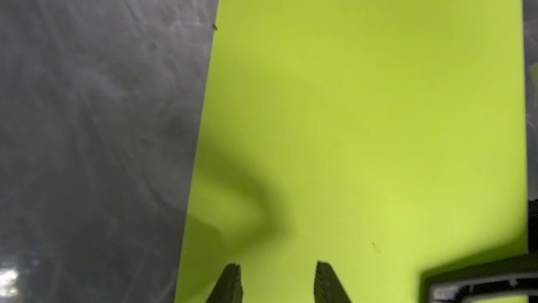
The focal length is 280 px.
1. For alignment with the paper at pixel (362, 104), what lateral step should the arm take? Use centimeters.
3.5 centimeters right
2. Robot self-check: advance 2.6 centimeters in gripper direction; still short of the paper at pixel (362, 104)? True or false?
True
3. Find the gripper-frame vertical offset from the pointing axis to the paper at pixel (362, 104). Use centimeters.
3.8 centimeters up
